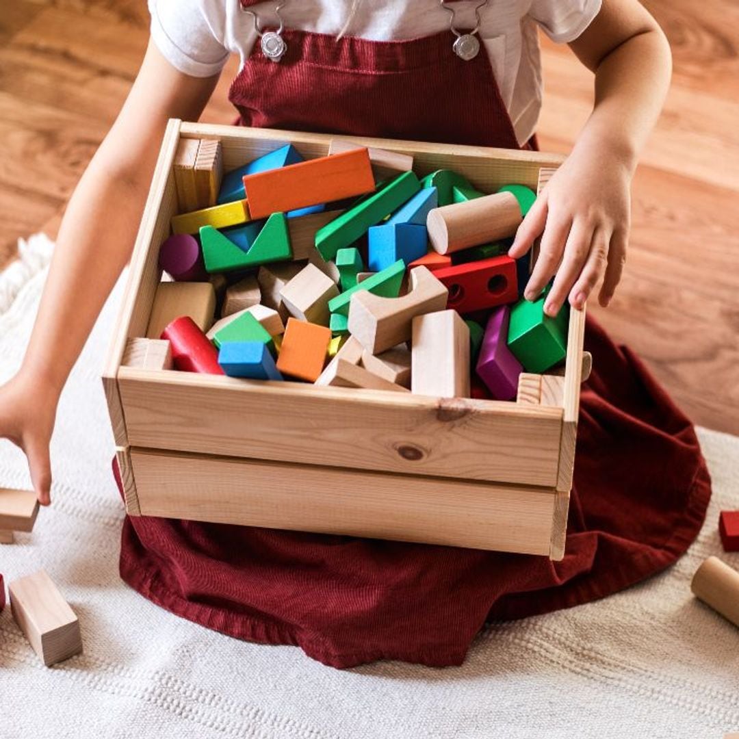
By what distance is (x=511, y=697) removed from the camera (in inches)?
39.3

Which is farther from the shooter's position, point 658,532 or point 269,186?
point 658,532

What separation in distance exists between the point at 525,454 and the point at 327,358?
166 millimetres

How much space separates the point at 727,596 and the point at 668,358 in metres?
0.38

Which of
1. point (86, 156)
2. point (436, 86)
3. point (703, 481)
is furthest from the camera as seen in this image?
point (86, 156)

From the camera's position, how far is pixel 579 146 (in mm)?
929

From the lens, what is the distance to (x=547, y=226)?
34.1 inches

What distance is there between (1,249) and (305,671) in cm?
73

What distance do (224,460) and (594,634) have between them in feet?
1.33

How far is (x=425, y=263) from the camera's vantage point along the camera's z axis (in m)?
0.88

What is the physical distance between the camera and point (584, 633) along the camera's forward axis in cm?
105

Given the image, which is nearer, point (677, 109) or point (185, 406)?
point (185, 406)

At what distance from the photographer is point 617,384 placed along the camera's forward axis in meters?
1.24

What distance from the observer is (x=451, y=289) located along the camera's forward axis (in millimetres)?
867

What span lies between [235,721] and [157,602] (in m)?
0.14

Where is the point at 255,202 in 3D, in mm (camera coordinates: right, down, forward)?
(-91, -133, 905)

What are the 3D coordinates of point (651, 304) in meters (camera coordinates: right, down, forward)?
(0.35, -0.08, 1.42)

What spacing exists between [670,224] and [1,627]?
0.98 meters

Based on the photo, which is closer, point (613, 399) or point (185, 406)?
point (185, 406)

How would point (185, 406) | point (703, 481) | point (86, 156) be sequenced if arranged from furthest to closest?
point (86, 156) > point (703, 481) > point (185, 406)

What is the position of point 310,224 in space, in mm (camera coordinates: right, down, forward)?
(-48, -118, 919)

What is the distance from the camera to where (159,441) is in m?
0.85

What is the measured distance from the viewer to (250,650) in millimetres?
1023
